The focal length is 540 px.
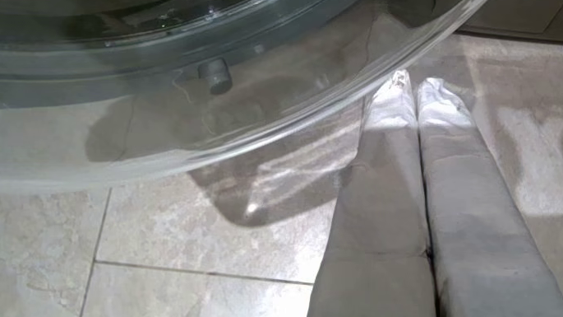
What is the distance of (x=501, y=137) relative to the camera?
29.19 inches

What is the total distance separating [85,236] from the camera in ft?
2.564

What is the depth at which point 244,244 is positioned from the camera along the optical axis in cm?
75.0

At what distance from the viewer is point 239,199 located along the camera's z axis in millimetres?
767

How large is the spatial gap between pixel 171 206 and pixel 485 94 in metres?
0.481

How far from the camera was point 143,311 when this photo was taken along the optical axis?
744mm

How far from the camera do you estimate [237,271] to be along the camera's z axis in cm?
74.2

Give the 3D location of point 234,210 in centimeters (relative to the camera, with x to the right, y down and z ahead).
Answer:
(-6.3, 7.1, 76.5)

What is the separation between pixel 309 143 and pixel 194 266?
0.228m

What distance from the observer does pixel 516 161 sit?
0.729m

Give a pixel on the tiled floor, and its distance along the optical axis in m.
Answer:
[168, 308], 0.741 m

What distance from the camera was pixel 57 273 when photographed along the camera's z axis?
77.2cm

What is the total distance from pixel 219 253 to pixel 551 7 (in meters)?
0.558

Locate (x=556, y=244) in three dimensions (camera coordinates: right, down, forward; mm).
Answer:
(376, 120, 692)
